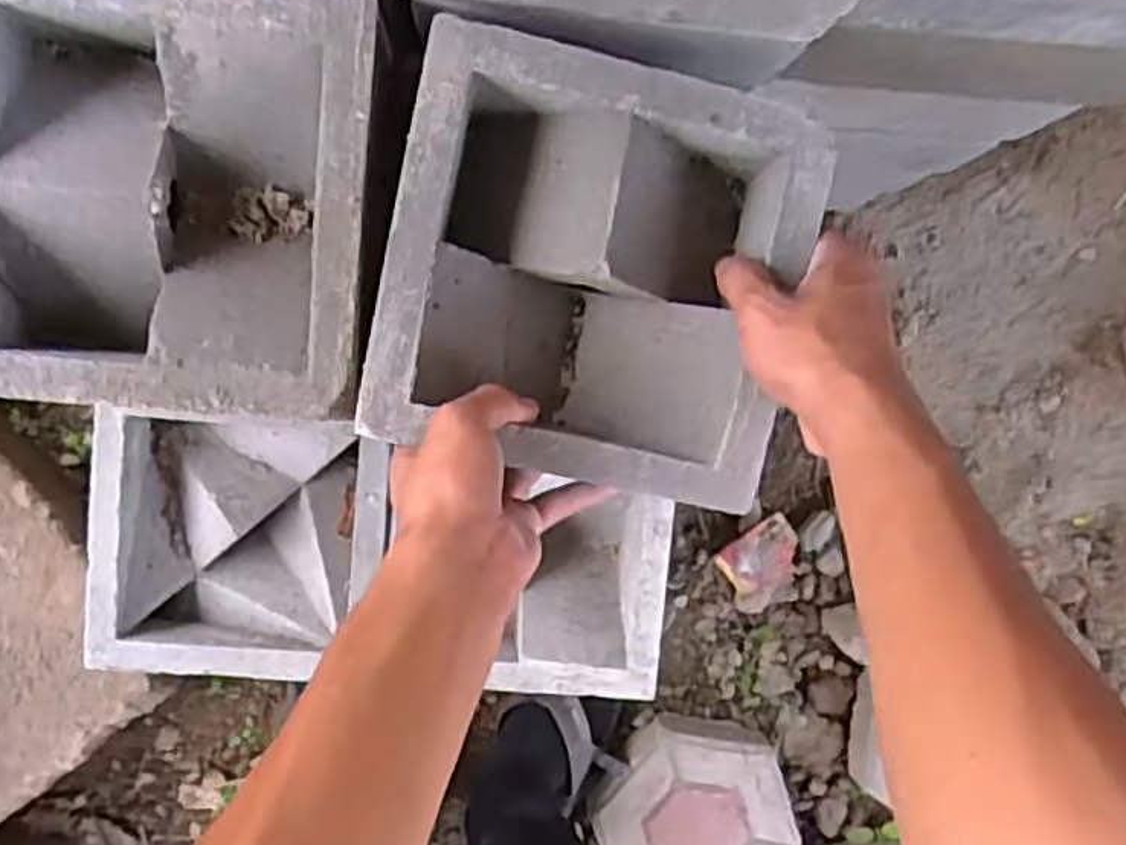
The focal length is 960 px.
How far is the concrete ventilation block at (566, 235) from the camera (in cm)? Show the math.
Endpoints: (636, 62), (550, 475)
Actual span ≈ 21.3 cm
Apparent span = √((636 − 550)² + (475 − 62)²) = 422 px
Depth = focal length × actual span / apparent span = 960 × 21.3 / 422 = 48.5 cm
